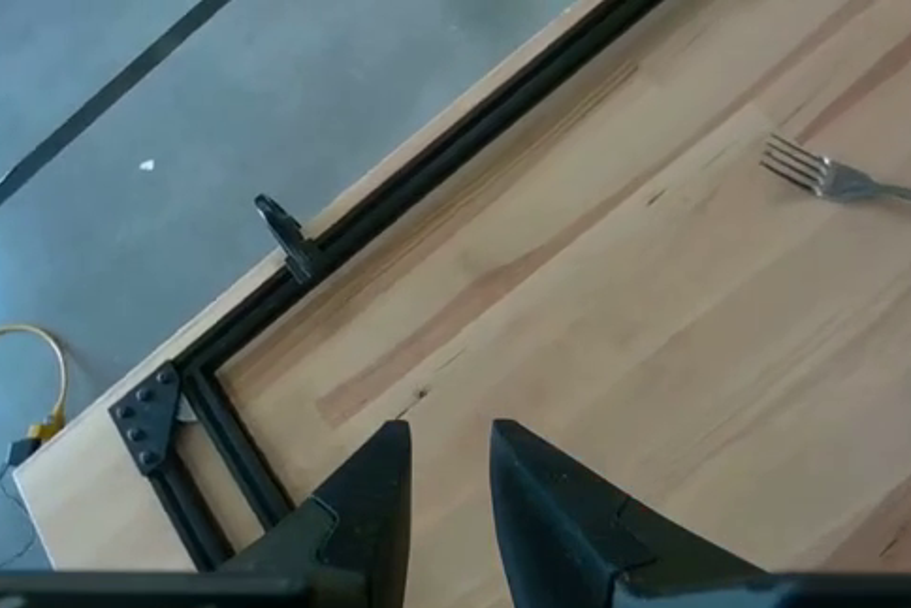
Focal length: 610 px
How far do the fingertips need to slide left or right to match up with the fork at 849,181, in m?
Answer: The lateral offset of the fork at 849,181 from the gripper fingertips is 0.263 metres to the right.
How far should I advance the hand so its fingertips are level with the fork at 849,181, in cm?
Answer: The along-axis distance from the fingertips to the fork at 849,181 works out to 28.5 centimetres.
